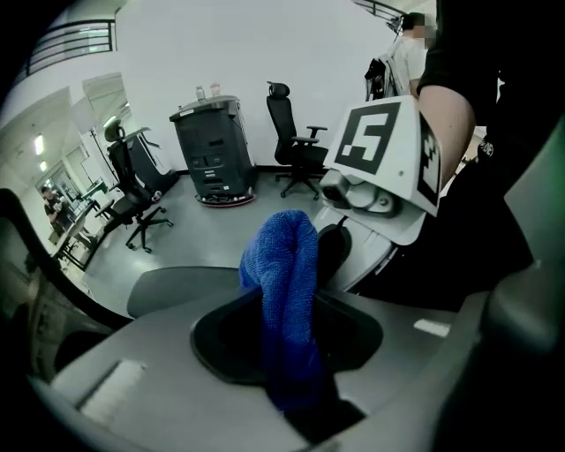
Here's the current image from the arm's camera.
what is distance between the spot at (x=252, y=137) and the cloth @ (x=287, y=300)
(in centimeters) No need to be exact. 192 centimeters.
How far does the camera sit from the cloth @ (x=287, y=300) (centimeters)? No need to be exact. 8 centimeters.
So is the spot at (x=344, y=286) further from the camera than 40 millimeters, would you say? Yes.
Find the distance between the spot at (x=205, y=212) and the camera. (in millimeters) 1369 millimeters.
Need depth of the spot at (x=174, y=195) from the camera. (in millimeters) 1626 millimeters.
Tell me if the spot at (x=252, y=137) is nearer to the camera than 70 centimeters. No.
